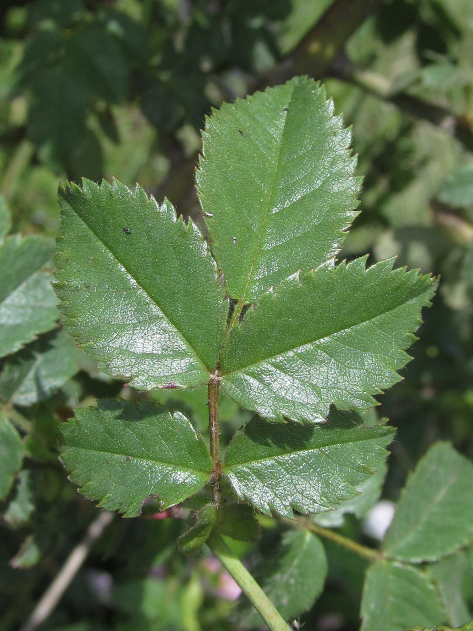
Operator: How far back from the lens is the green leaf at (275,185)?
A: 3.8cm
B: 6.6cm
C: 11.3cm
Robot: C: 11.3cm
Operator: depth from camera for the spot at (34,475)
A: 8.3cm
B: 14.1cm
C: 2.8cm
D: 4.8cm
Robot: B: 14.1cm
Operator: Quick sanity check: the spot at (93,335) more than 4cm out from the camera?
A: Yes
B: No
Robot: A: Yes
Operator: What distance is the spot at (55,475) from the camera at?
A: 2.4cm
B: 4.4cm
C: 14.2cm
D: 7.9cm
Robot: C: 14.2cm
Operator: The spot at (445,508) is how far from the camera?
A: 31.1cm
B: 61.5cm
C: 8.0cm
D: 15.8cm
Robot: D: 15.8cm
